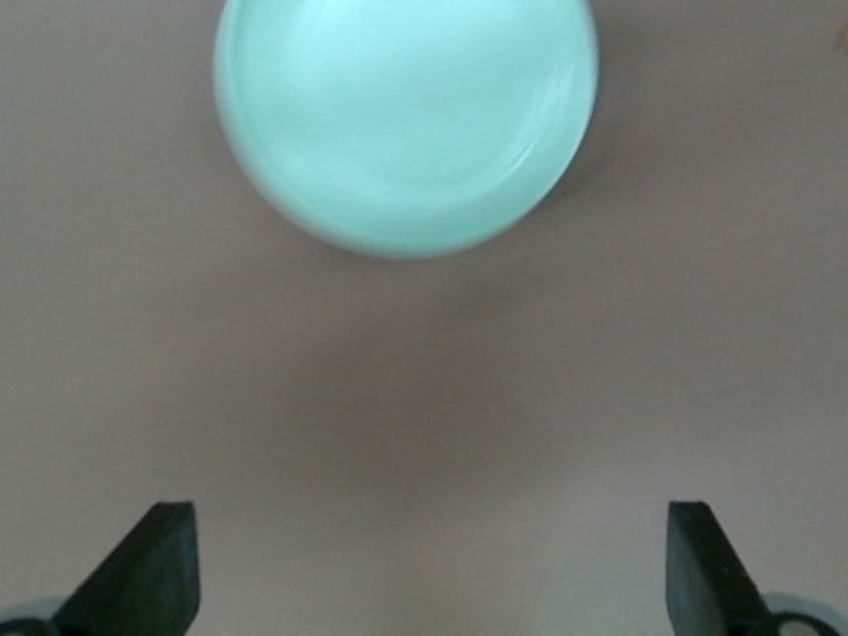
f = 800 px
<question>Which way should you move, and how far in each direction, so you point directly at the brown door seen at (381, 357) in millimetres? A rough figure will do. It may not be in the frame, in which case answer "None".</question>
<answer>None</answer>
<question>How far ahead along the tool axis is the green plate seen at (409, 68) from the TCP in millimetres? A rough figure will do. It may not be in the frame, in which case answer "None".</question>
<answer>approx. 285mm</answer>
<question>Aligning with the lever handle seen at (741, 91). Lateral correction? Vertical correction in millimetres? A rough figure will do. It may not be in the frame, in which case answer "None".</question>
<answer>None</answer>
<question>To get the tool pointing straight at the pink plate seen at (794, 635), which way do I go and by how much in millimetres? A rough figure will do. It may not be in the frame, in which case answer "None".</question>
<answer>None</answer>
